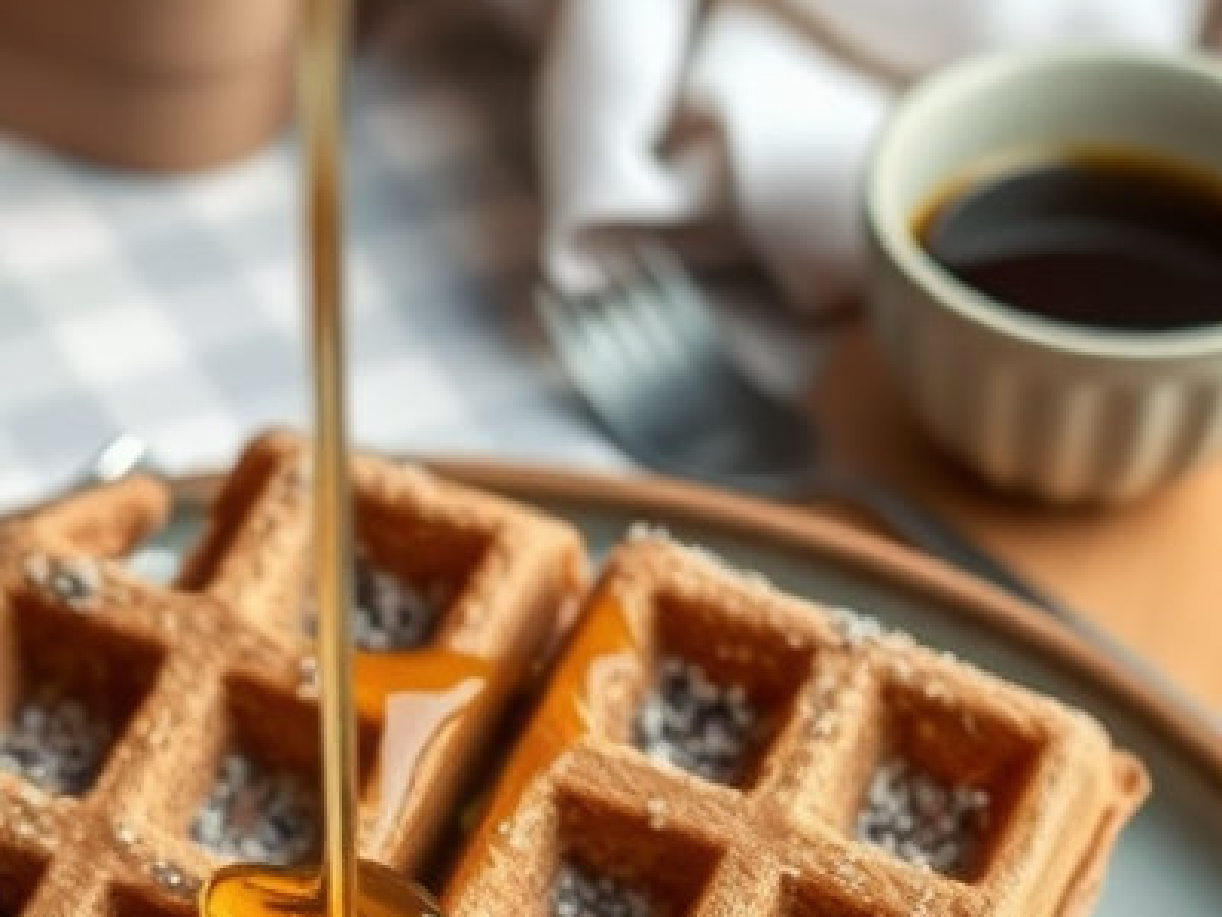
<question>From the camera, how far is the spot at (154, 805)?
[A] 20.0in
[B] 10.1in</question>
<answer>[A]</answer>
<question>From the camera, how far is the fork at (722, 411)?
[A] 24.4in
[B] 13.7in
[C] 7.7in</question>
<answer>[A]</answer>
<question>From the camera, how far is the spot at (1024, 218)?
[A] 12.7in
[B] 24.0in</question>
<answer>[B]</answer>
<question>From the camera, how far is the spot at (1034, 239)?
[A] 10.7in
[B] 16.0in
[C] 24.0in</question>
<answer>[C]</answer>
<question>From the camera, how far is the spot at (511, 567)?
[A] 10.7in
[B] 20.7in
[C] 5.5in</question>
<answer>[B]</answer>
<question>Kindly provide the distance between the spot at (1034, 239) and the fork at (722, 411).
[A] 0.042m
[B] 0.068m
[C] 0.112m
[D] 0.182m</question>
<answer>[A]</answer>
